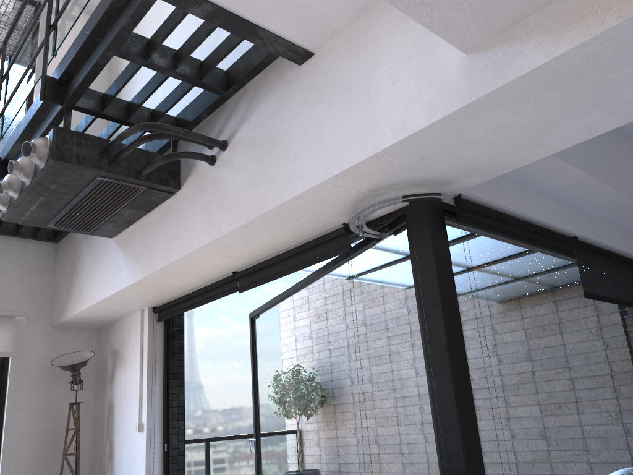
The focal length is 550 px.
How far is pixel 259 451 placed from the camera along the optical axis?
4302 millimetres

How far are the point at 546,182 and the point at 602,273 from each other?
981 millimetres

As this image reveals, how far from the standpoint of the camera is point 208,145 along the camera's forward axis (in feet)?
9.79

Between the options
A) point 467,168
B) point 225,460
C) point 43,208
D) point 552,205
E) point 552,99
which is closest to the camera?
point 552,99

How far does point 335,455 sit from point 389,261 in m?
1.23

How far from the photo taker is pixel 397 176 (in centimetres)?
228

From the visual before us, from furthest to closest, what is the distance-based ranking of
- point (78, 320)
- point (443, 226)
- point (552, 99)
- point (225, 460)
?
point (225, 460), point (78, 320), point (443, 226), point (552, 99)

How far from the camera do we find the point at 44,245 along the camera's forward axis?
481cm

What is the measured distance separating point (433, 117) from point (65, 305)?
12.1 ft

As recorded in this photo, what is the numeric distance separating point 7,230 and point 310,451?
313cm

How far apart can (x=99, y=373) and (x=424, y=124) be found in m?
3.93

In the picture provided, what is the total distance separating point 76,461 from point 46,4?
3.32 metres

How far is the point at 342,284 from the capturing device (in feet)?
10.6

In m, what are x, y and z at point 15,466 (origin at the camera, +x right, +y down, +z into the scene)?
(-2.31, 1.69, 4.20)

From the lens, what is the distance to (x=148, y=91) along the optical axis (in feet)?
9.56

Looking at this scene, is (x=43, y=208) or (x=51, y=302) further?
(x=51, y=302)

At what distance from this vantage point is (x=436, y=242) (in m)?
2.45

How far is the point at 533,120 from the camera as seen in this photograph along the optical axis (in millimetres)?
1919

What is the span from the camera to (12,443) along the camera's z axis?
13.9 feet

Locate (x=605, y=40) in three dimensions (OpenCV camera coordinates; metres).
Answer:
(0.80, -0.57, 1.52)

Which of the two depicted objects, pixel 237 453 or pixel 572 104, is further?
pixel 237 453

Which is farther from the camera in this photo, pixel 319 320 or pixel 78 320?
pixel 78 320

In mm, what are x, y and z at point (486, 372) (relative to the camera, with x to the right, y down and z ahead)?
(773, 574, 2497)
